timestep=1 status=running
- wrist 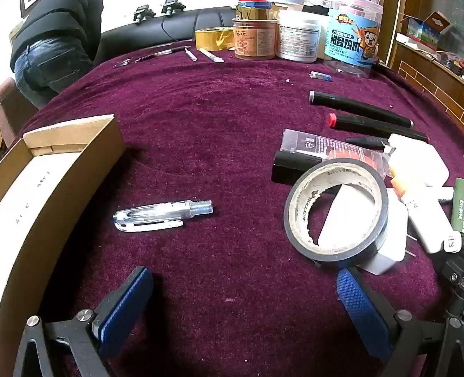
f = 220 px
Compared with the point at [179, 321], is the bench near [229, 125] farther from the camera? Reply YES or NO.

YES

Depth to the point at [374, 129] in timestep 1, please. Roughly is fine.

I'd estimate 186 millimeters.

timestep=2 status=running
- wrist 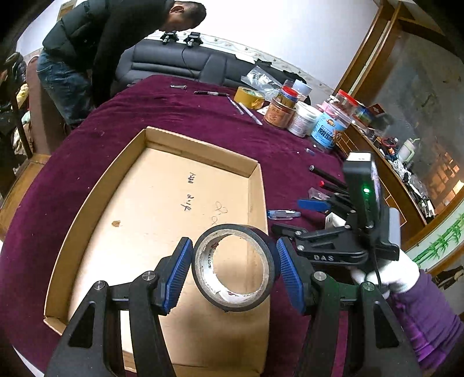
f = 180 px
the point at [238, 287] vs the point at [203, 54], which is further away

I think the point at [203, 54].

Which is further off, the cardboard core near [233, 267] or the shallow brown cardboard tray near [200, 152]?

The farther one is the shallow brown cardboard tray.

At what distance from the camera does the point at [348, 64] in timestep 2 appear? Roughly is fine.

Depth: 1208 millimeters.

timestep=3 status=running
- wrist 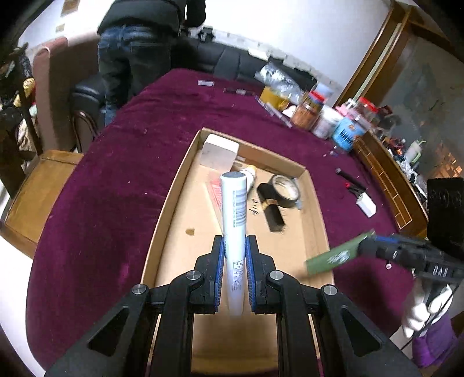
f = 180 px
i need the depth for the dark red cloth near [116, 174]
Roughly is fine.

Roughly 197 millimeters.

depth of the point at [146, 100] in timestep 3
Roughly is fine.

321 millimeters.

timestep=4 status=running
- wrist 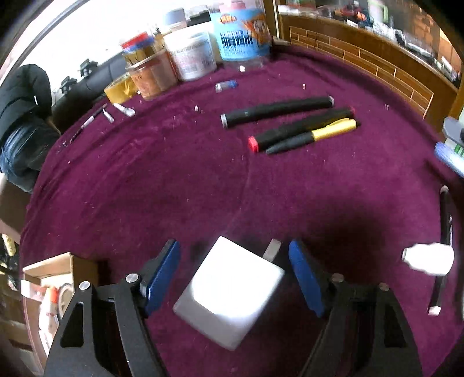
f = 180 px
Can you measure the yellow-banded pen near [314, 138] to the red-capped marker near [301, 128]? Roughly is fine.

My estimate is 15 millimeters.

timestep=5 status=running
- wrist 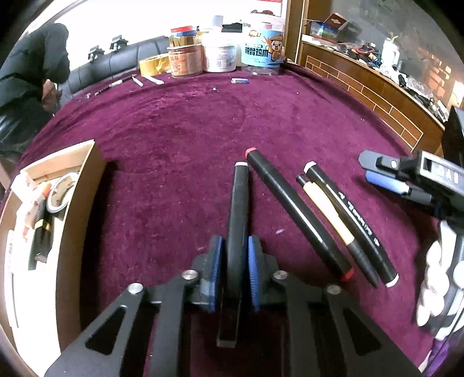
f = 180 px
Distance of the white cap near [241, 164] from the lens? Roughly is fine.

I'd estimate 162 millimeters.

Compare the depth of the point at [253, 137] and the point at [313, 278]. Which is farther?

That would be the point at [253, 137].

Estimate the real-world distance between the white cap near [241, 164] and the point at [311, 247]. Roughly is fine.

It comes to 95 millimeters.

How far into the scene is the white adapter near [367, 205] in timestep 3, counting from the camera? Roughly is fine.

I'd say 366 millimeters.

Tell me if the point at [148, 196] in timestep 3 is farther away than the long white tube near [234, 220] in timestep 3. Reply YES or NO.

YES

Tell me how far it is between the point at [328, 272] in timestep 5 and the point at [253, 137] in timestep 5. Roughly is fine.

163 millimeters or so.

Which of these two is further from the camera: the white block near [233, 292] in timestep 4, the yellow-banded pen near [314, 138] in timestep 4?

It's the yellow-banded pen.

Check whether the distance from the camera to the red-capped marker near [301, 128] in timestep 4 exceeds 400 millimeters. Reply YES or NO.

NO

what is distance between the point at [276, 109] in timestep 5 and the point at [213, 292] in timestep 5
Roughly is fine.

Roughly 265 millimeters in a straight line.

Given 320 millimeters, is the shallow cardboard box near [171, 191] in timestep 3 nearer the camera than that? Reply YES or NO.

YES

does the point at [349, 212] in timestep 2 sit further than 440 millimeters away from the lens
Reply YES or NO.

NO

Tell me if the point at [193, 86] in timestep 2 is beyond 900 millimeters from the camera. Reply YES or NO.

NO

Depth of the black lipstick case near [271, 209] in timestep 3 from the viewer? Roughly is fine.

It's about 237 millimeters away.

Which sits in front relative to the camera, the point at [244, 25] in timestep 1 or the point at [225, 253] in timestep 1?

Pretty sure it's the point at [225, 253] in timestep 1.

